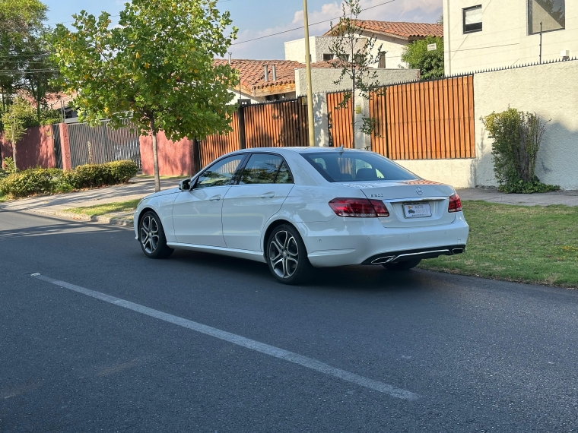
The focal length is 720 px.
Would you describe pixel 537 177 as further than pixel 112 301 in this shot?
Yes

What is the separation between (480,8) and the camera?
29453 millimetres

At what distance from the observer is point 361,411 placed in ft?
13.7

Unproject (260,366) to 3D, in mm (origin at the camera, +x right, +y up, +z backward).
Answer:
(-199, -1049, -5062)

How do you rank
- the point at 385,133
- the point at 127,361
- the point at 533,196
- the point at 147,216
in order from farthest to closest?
1. the point at 385,133
2. the point at 533,196
3. the point at 147,216
4. the point at 127,361

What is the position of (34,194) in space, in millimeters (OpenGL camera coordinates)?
(-8440, 744, -24047)

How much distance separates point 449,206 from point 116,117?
30.6ft

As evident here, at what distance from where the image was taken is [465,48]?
30.2 meters

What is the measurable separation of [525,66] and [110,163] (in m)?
14.9

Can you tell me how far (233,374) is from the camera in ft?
16.1

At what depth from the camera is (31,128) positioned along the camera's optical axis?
36062 millimetres

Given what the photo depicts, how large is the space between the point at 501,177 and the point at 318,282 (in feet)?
29.2

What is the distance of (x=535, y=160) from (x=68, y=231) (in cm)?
970

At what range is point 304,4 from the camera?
19031 millimetres

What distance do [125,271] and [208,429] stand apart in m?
5.45

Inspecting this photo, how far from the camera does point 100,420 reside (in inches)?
165

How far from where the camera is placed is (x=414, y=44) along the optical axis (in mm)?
41469

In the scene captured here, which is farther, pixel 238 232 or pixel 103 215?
pixel 103 215

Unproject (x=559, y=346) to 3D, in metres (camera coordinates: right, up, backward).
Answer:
(2.00, -0.97, -5.37)

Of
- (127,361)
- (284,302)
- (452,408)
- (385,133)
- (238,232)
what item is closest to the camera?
(452,408)

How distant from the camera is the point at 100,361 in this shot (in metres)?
5.32

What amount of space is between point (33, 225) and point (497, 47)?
802 inches

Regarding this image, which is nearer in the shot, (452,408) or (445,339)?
(452,408)
